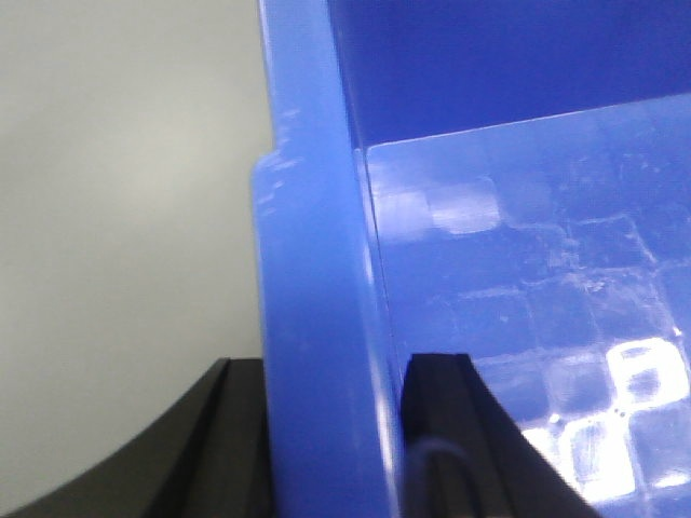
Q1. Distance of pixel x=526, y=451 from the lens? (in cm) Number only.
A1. 7.6

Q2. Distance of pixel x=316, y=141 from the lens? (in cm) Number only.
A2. 8.8

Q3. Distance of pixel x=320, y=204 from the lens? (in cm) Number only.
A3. 8.3

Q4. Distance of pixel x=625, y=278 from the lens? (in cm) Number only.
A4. 26.3

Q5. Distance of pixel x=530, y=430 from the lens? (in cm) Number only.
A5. 24.2

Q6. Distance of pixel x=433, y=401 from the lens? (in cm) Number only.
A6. 8.6

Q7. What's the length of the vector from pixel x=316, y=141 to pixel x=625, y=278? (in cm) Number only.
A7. 23.1

